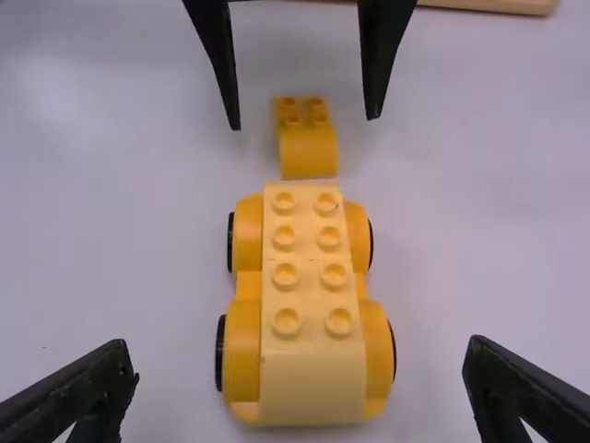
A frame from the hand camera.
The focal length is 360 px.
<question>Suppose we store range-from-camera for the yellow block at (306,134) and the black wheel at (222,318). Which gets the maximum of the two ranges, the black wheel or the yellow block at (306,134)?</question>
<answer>the yellow block</answer>
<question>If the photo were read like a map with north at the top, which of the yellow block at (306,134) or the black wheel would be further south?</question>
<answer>the black wheel</answer>
